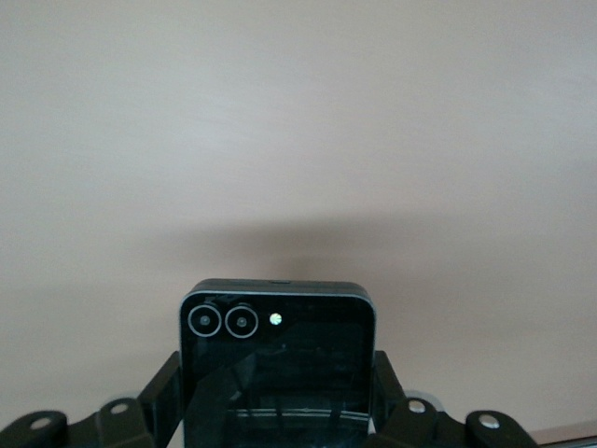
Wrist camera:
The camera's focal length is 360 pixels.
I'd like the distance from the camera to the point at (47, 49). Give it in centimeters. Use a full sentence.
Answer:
Looking through the camera, the point at (47, 49) is about 25 centimeters away.
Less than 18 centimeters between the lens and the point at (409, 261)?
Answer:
no
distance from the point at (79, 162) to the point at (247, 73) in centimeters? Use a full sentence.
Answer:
The 3D distance between the point at (79, 162) and the point at (247, 73) comes to 14 centimeters.
